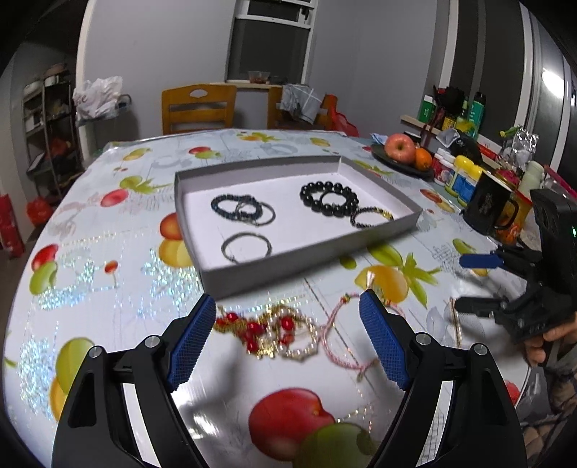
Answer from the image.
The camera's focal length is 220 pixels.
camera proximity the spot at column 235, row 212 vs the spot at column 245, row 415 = the spot at column 245, row 415
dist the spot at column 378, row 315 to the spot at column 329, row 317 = 84 millimeters
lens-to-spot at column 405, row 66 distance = 838 millimeters
